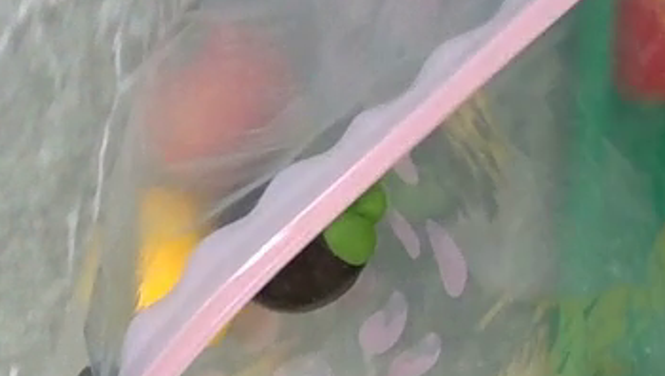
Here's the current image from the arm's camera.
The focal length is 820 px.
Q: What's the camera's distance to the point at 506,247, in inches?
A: 17.1 in
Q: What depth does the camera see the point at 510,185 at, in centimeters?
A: 43.3 cm
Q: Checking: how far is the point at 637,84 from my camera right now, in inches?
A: 16.8 in
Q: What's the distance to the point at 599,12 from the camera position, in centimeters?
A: 42.1 cm
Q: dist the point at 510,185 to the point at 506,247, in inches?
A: 1.2 in
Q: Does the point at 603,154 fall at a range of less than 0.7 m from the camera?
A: yes
